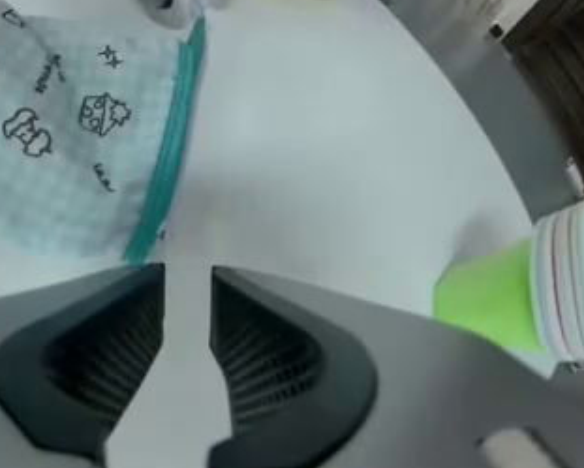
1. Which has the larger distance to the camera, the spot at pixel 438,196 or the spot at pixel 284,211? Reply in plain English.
The spot at pixel 438,196, I'd say.
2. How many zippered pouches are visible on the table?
There is one zippered pouch visible on the table.
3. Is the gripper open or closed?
The gripper is open, with a gap between its jaws.
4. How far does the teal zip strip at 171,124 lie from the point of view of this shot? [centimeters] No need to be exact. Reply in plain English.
Close to 12 cm.
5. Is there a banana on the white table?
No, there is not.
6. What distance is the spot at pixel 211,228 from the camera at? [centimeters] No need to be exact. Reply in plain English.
Its depth is about 15 cm.
